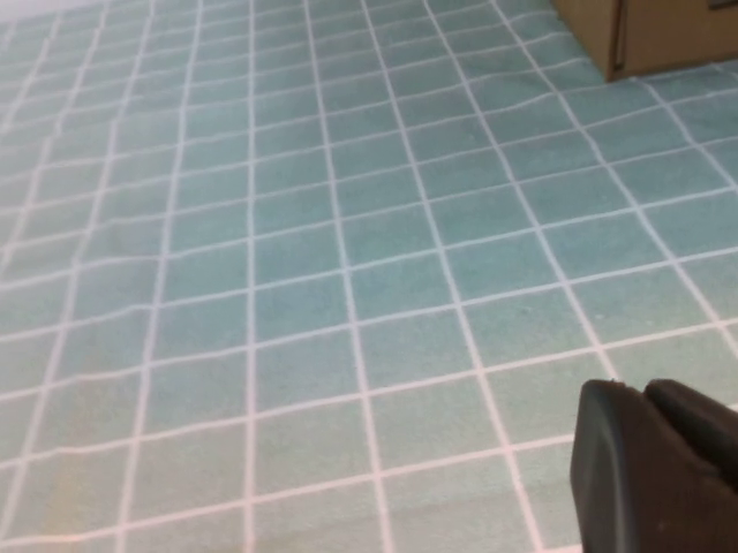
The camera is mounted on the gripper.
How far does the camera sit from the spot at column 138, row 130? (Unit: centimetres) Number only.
48.0
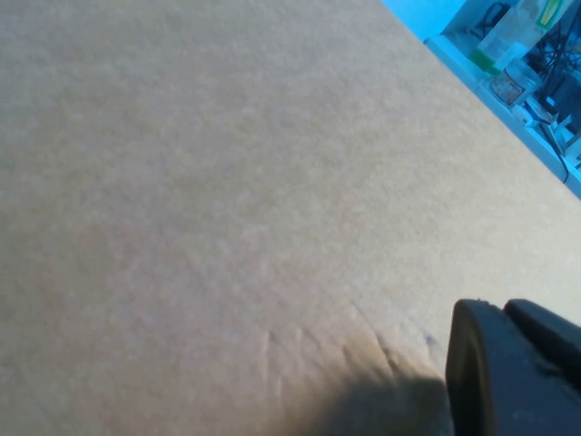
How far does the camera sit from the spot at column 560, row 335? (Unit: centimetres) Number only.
9.5
